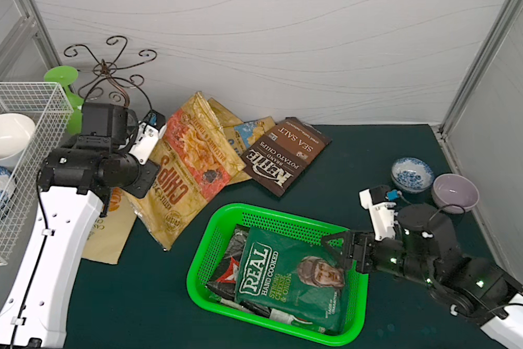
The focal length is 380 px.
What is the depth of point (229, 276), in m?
0.892
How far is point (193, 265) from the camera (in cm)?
83.9
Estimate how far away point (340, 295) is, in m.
0.848
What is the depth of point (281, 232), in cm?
95.1
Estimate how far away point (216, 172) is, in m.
0.910
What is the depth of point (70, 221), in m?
0.451
